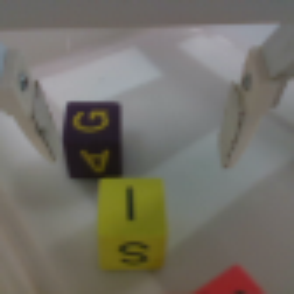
Compared with the left side of the image, does the right side show less or more of the purple block at x=92, y=131? less
If the photo were rotated 90 degrees clockwise, which would be further right: the purple block at x=92, y=131 or the yellow cube at x=131, y=218? the purple block
